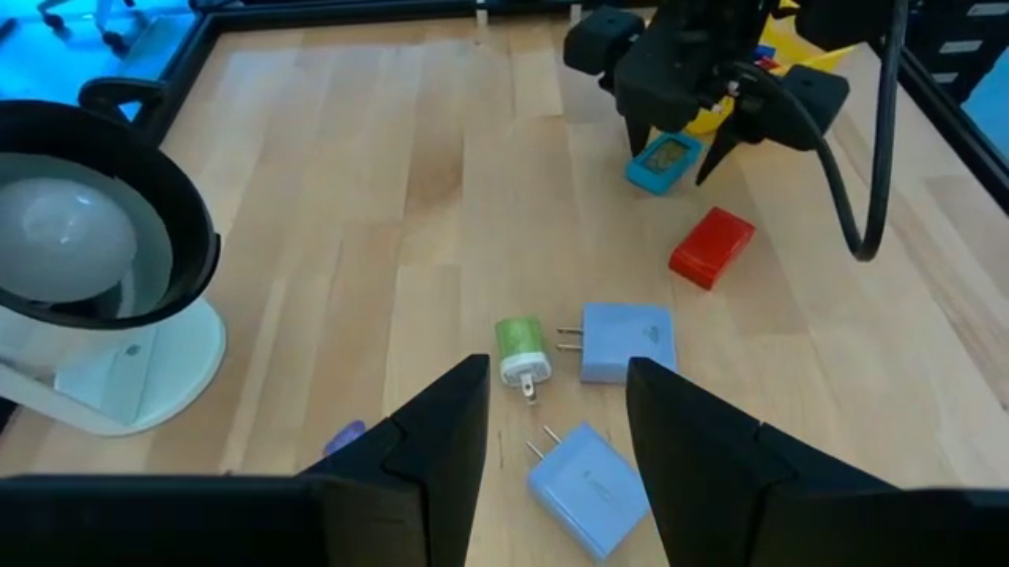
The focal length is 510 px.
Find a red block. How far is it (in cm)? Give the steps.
Position in the image: (705, 252)
Endpoints: (692, 231), (730, 262)
Size in pixels = √((730 − 692)² + (262 − 231)²) = 49 px
Real size ≈ 3.4 cm
Depth = focal length × real size / size in pixels = 510 × 3.4 / 49 = 35.4 cm
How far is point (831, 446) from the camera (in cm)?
29.4
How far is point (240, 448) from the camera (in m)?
0.31
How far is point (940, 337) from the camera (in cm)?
33.1
